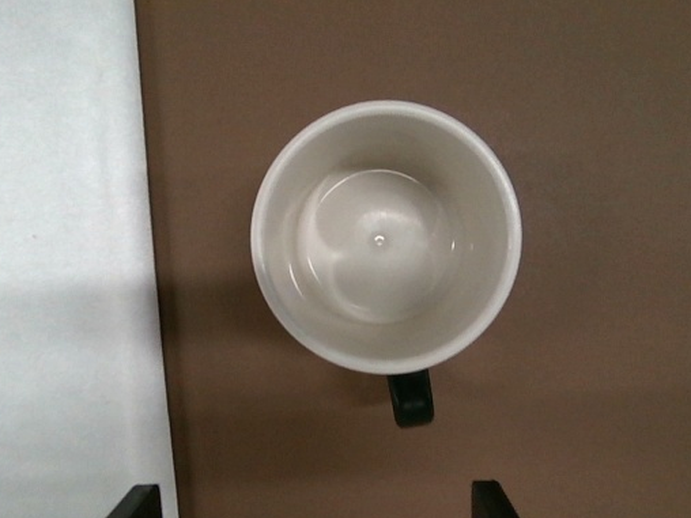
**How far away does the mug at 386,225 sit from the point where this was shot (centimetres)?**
26.9 cm.

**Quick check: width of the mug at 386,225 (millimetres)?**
107 mm.

